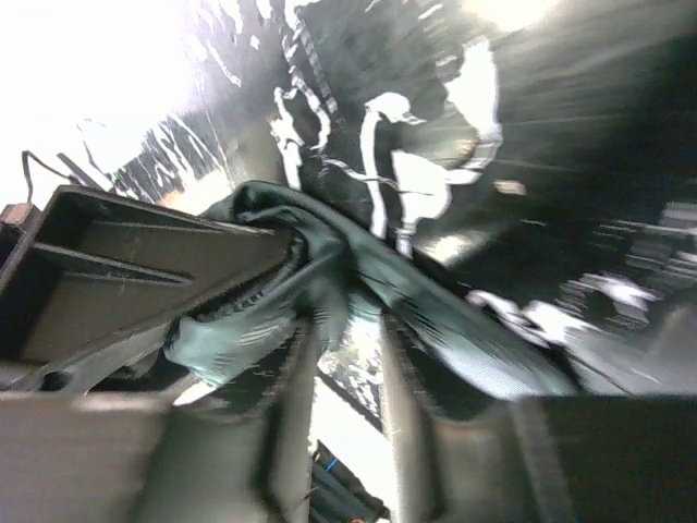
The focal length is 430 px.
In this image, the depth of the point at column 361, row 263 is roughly 14 cm.
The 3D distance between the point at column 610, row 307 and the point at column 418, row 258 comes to 5 cm.
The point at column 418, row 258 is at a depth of 12 cm.
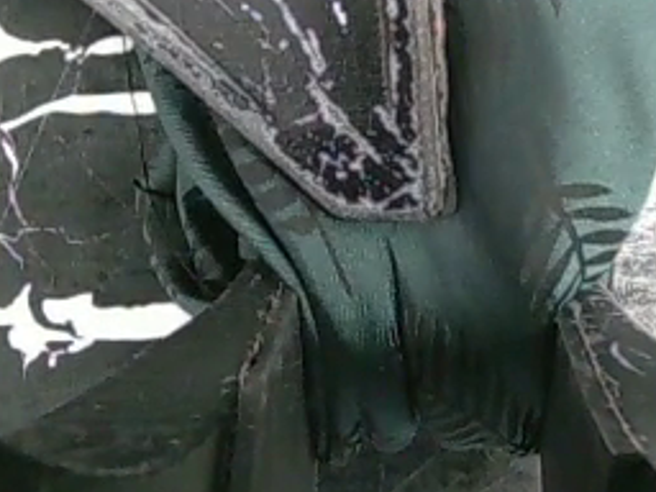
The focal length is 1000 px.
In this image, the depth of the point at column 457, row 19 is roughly 12 cm.
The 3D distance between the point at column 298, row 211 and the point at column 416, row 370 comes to 3 cm.
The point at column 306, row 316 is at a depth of 12 cm.
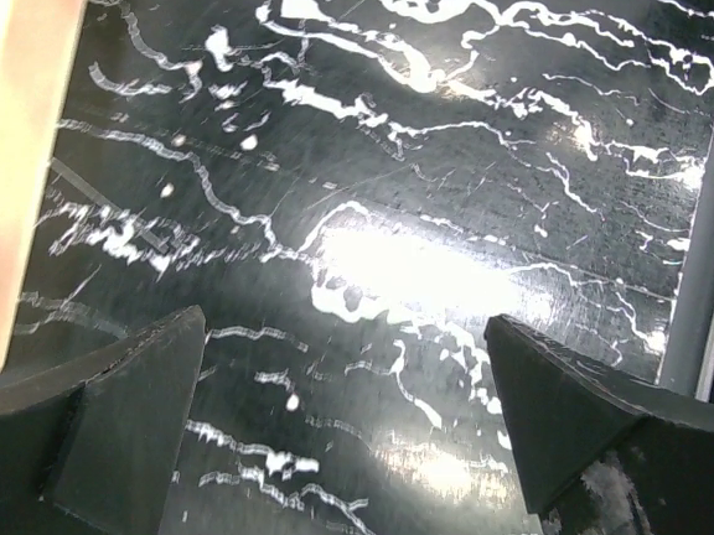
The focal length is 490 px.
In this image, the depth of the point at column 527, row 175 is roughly 27 cm.
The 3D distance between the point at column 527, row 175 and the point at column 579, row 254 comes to 5 cm.
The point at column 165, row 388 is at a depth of 12 cm.
